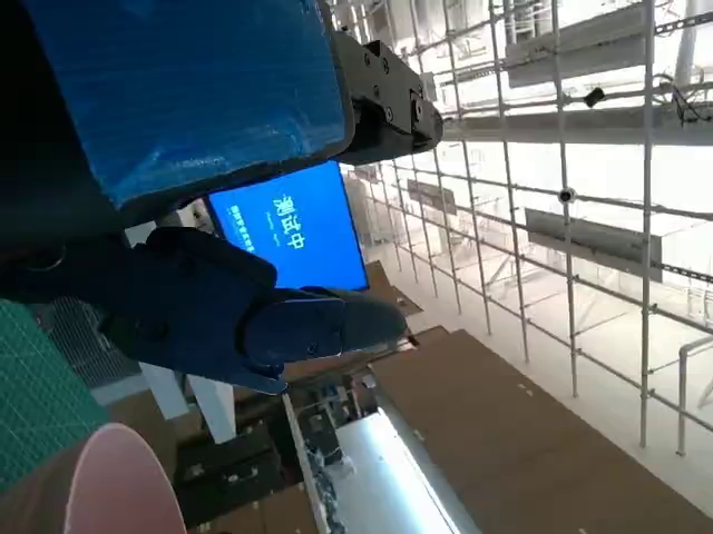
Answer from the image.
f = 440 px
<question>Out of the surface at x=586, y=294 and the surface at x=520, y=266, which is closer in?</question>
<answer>It's the surface at x=586, y=294.</answer>
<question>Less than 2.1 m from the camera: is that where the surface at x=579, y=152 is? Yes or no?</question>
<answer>No.</answer>
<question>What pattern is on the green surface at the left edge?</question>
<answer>A grid of thin lines</answer>
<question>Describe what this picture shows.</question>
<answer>A dark robotic gripper reaches into a tilted view of an indoor workspace with a lit screen, brown panels, a pink object in the corner and a metal grid against a bright white background.</answer>
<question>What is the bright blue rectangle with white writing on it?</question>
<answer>It is a lit display screen.</answer>
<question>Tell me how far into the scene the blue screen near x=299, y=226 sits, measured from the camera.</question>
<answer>I'd estimate 1.14 m.</answer>
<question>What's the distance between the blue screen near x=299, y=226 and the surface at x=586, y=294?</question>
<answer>Close to 3.35 m.</answer>
